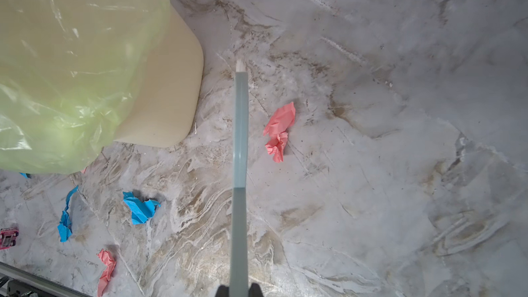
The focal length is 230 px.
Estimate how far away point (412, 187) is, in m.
0.260
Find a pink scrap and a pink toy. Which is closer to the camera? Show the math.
Pink scrap: at (280, 129), depth ≈ 30.2 cm
Pink toy: at (6, 238), depth ≈ 52.2 cm
Depths: 30.2 < 52.2
Closer: pink scrap
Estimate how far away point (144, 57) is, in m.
0.186
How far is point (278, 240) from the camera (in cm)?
31.3
